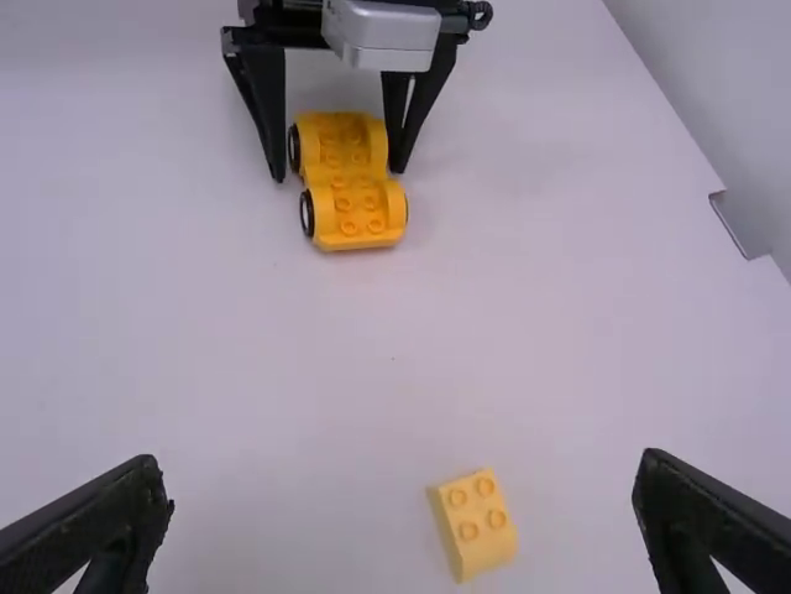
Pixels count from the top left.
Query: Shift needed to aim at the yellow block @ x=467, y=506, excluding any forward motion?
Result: Right by 1.3in, down by 4.7in
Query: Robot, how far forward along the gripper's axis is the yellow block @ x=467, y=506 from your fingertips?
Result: Around 3.9in
